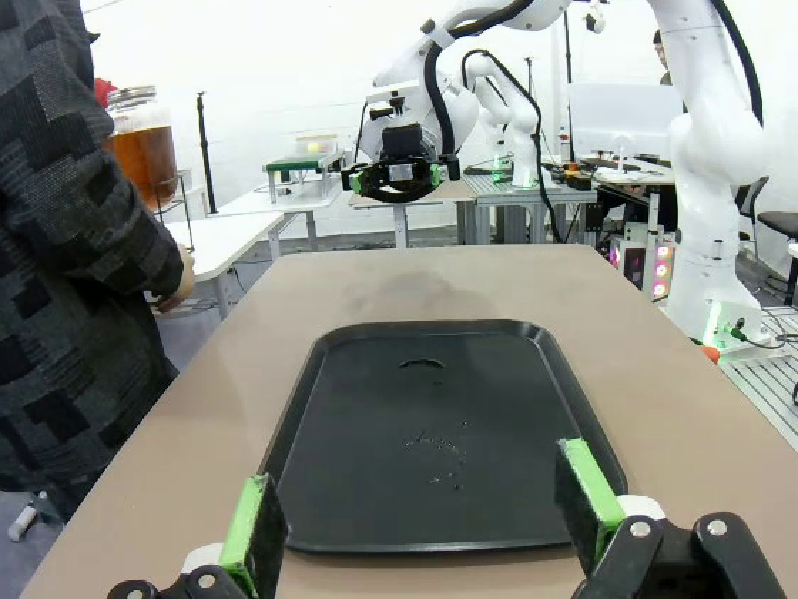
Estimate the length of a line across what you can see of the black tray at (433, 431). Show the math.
Real size: about 26.9 cm
Opposite edges: (270, 442), (605, 432)
Apparent size = sqrt((605 - 270)^2 + (442 - 432)^2) = 335 px
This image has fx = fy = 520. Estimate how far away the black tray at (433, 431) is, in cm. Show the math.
Depth = focal length * real size / apparent size = 520 * 26.9 / 335 = 41.8 cm
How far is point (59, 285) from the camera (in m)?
0.451
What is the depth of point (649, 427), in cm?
40.4
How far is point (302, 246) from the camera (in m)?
3.771
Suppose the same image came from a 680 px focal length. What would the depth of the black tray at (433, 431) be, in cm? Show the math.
Depth = focal length * real size / apparent size = 680 * 26.9 / 335 = 54.6 cm
